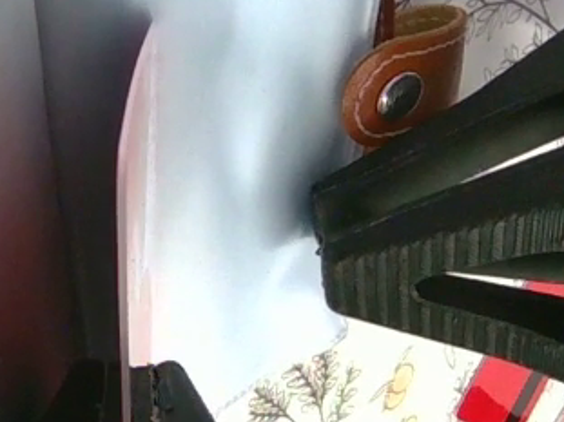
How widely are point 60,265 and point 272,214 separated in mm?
45

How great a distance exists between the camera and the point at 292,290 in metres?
0.156

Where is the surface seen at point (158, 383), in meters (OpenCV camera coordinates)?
(-0.013, 0.018, 0.084)

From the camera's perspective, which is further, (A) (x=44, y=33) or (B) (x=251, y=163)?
(B) (x=251, y=163)

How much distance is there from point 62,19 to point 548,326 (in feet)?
0.320

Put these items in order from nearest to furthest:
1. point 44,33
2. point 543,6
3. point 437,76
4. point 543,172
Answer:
point 44,33 < point 543,172 < point 437,76 < point 543,6

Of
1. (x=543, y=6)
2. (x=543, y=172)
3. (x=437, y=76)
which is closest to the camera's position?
(x=543, y=172)

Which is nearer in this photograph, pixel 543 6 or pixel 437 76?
pixel 437 76

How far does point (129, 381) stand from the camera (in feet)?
0.280

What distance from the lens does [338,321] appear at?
0.564ft

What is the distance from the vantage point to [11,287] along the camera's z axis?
0.097 m

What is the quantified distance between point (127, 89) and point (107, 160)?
0.010 metres

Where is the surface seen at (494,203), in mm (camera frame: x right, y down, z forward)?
(32, -2, 131)

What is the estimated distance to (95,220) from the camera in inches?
4.40

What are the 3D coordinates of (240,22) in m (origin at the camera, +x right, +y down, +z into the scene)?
(-0.006, -0.029, 0.120)

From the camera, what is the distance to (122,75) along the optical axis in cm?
10.6

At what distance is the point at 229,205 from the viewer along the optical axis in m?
0.134

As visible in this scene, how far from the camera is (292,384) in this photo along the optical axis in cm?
18.6

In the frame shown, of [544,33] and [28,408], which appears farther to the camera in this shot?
[544,33]

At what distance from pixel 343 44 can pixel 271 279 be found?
4.5 centimetres

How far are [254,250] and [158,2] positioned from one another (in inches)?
2.06

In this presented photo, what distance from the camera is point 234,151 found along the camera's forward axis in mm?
130

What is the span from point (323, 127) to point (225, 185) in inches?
0.94
